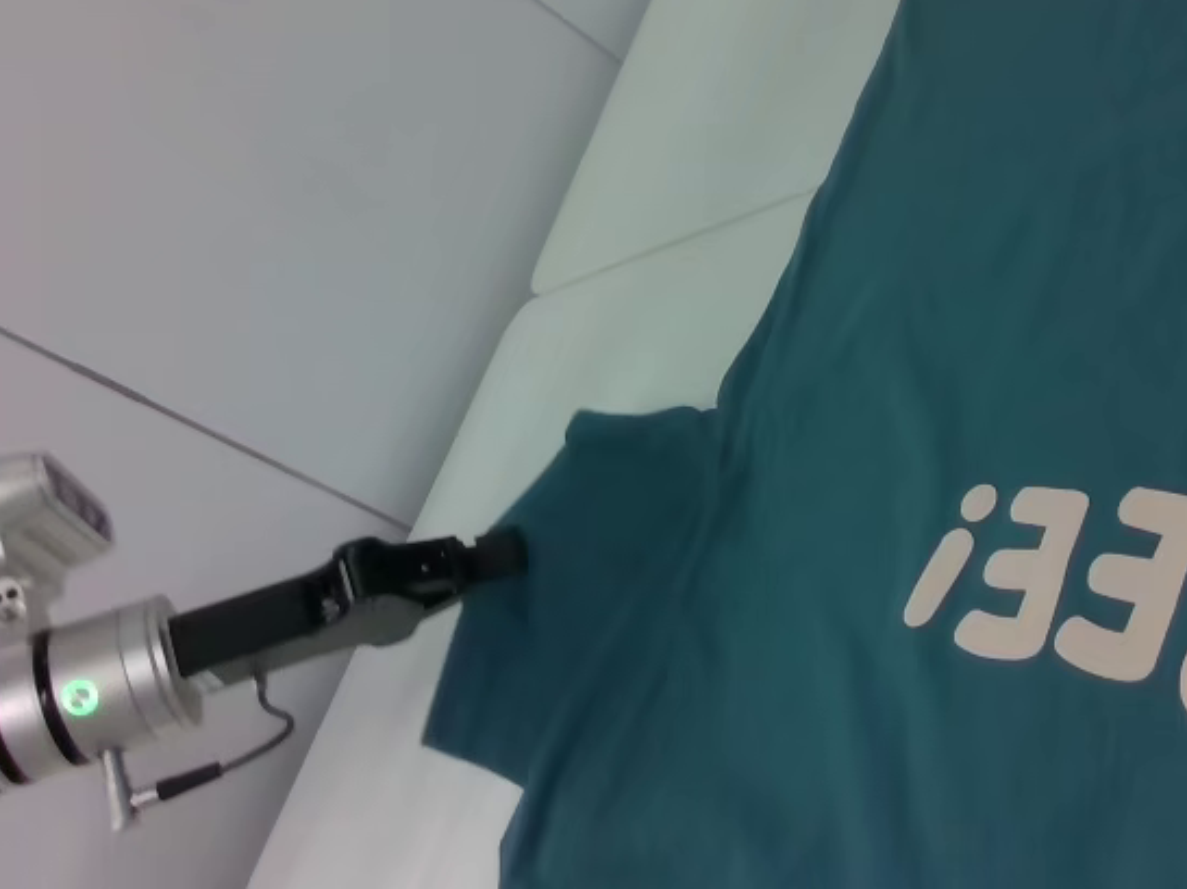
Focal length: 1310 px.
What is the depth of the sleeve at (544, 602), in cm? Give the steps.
Real size ≈ 20.5 cm
Opposite edges: (446, 751), (672, 411)
Size in the image = √((672 - 446)² + (751 - 411)²) = 408 px
Depth = focal length · real size / size in the image = 1310 · 20.5 / 408 = 65.8 cm
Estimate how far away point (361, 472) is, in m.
0.885
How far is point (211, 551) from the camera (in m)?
0.836
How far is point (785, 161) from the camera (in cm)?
66.5
